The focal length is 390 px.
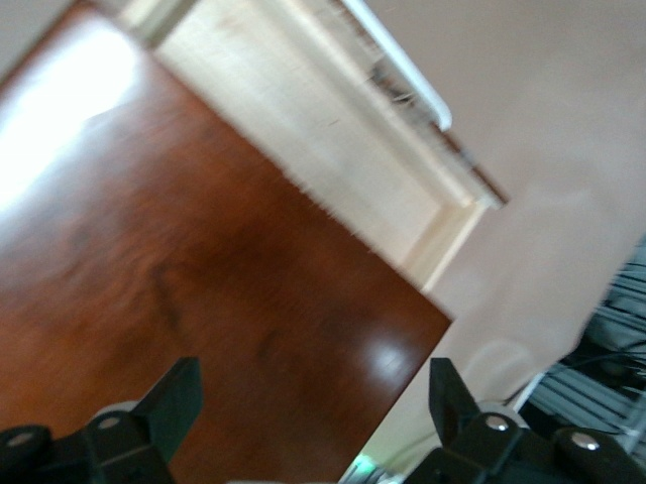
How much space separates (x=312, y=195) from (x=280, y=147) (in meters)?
0.13

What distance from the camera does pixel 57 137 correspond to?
8.18 inches

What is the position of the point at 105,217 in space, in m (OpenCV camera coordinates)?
(-0.127, -0.017, 0.224)

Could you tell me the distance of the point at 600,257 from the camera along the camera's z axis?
0.65 m

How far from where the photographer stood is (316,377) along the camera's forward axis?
303 mm

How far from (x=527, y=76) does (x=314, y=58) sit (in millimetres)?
344

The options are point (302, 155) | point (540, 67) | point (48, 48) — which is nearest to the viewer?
point (48, 48)

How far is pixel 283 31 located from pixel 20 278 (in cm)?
28.4

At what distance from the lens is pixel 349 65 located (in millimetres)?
355

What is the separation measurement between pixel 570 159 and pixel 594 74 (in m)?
0.13

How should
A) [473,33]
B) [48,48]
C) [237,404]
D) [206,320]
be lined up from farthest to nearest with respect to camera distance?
[473,33] > [237,404] > [206,320] > [48,48]

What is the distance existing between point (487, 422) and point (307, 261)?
18.7 cm

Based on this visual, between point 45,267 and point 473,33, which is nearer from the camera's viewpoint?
point 45,267

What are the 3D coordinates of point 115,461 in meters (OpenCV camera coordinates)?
(-0.051, 0.052, 0.093)

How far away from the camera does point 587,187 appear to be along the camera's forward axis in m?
0.61

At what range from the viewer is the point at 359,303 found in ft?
1.00

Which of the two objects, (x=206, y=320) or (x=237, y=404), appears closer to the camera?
(x=206, y=320)

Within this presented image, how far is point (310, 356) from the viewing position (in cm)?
29.7

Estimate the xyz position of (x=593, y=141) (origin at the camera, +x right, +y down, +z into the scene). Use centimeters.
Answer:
(41.0, -16.1, 59.6)

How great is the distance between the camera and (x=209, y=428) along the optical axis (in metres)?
0.28

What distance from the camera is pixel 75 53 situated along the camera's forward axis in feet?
0.67

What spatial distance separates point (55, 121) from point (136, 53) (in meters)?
0.06

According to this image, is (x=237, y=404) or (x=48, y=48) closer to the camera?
(x=48, y=48)
